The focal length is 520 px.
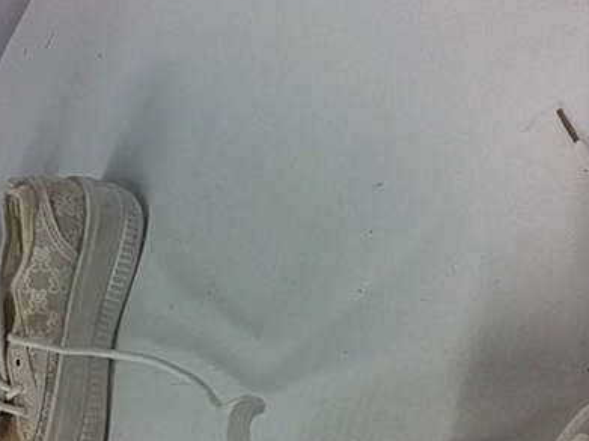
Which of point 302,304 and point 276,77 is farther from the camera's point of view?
point 276,77

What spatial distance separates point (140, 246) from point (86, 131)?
0.153 meters

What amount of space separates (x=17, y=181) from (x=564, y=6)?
33.8 cm

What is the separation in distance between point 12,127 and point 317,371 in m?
0.473

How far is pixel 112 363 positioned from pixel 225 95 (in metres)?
0.194

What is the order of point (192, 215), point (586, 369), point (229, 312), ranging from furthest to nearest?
1. point (192, 215)
2. point (229, 312)
3. point (586, 369)

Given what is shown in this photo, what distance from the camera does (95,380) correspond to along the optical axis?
301 millimetres

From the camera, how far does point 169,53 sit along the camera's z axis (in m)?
0.397

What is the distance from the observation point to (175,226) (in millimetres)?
326

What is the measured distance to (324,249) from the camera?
10.39 inches

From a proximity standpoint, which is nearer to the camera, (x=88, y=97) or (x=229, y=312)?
(x=229, y=312)

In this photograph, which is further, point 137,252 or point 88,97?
point 88,97

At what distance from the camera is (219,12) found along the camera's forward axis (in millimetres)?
381

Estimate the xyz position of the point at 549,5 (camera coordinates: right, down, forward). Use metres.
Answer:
(0.136, -0.116, 0.239)

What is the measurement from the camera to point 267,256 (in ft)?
0.921

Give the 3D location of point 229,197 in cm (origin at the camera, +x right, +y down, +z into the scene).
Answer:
(-3.9, -1.4, 30.9)

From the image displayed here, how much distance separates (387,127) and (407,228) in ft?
0.190

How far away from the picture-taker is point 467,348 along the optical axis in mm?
210

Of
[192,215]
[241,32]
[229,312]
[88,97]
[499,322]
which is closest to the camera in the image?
[499,322]

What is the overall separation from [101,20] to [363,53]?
0.329m

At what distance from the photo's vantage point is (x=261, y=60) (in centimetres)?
33.6

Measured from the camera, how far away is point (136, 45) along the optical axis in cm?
43.0

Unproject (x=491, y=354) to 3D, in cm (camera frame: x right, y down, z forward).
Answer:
(8.4, 5.6, 20.4)
